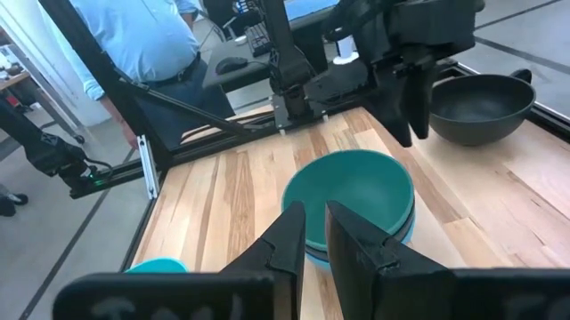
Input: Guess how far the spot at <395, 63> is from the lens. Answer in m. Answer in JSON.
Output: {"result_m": 0.28}
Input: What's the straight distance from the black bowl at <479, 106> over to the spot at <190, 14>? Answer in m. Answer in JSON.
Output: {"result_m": 1.32}
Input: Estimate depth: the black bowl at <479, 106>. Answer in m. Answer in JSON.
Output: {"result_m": 0.50}
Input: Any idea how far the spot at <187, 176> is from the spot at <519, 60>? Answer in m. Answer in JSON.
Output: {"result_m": 2.63}
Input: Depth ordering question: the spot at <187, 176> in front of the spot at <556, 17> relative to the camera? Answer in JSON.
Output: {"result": true}
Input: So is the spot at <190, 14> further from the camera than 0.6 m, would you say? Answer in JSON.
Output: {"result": true}
